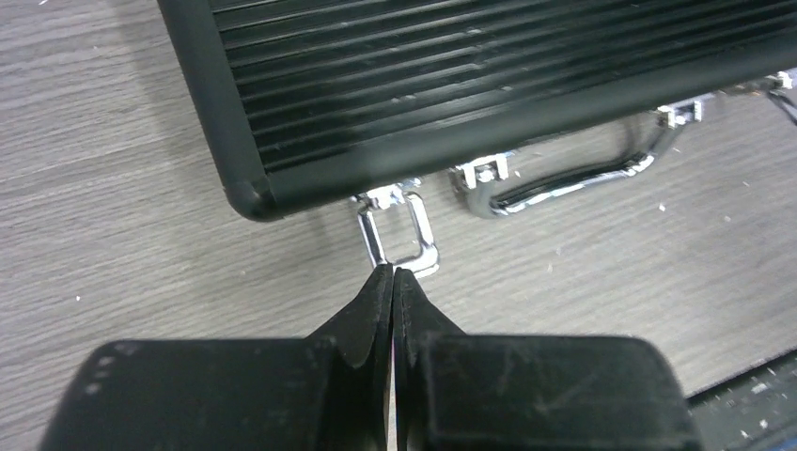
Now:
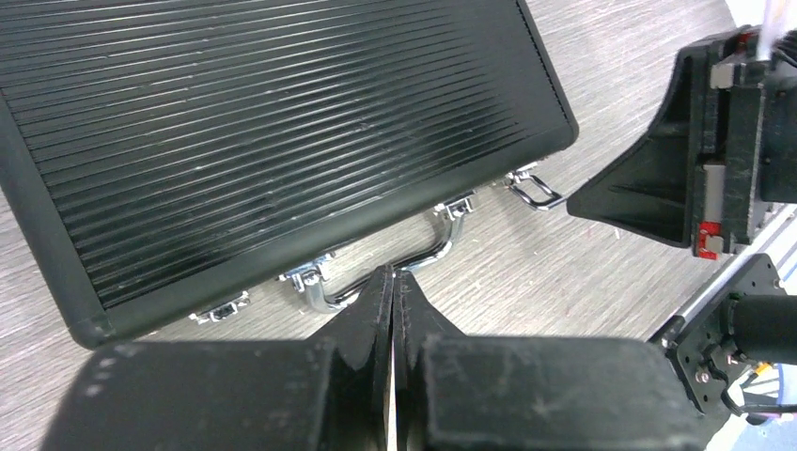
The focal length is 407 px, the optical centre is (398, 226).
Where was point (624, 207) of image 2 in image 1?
out of view
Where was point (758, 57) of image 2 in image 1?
out of view
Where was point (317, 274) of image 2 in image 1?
[492, 170]
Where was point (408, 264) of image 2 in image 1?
[590, 171]
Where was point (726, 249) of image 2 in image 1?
out of view
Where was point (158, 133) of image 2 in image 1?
out of view
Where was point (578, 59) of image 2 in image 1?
out of view
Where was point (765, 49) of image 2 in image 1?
out of view
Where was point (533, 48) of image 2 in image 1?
out of view
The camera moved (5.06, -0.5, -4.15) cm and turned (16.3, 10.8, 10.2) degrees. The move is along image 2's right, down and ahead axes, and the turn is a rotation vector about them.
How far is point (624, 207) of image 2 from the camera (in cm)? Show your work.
In image 1: out of view, so can't triangulate
Estimated depth ≈ 24.3 cm
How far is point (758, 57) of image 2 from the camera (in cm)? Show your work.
In image 1: out of view, so can't triangulate
Estimated depth ≈ 16.3 cm
